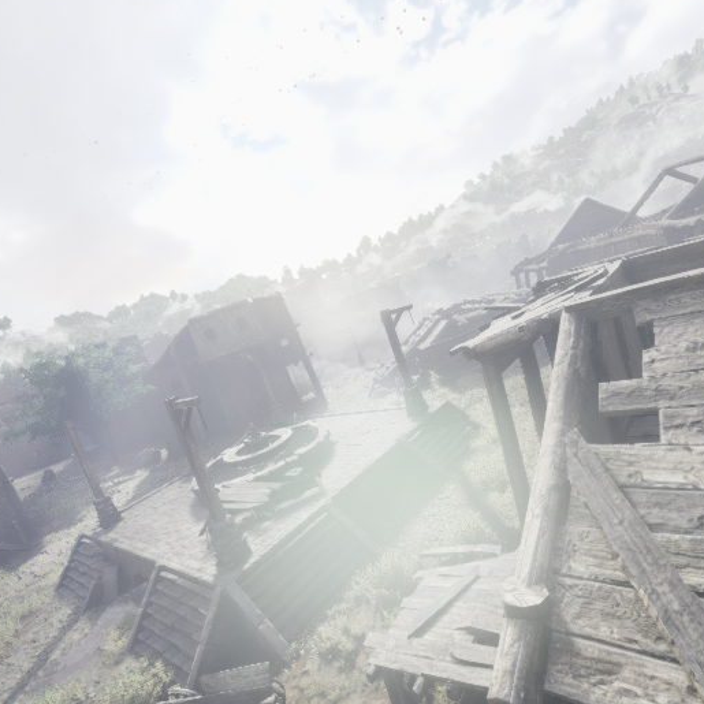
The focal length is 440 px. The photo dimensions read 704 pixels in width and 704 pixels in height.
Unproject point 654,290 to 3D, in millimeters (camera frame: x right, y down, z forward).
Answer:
(5115, -1034, 7435)

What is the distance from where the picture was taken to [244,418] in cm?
3403

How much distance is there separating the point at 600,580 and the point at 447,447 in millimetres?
12297

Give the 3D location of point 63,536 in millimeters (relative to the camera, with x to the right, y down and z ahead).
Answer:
(-16213, 10389, 24434)

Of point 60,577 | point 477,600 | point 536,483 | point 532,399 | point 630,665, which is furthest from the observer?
point 60,577

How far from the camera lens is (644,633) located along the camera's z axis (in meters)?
4.49

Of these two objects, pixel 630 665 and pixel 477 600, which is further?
pixel 477 600

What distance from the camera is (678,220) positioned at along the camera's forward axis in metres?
25.0

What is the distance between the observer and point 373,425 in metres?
19.8

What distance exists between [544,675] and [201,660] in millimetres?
8525

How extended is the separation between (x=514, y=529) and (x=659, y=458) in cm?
683

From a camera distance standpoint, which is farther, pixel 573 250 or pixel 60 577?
pixel 573 250

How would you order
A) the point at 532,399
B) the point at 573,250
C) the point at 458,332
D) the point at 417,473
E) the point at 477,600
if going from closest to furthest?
the point at 477,600, the point at 532,399, the point at 417,473, the point at 458,332, the point at 573,250

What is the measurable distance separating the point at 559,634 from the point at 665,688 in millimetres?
1008

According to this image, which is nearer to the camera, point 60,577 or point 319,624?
point 319,624

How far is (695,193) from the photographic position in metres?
26.0

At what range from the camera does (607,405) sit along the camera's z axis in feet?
21.9

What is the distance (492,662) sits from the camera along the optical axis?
612cm

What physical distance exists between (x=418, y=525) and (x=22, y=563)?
21.7 meters

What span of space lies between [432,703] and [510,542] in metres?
4.54

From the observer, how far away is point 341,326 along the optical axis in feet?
232

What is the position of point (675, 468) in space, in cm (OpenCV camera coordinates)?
(402, 145, 543)

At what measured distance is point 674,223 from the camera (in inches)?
992
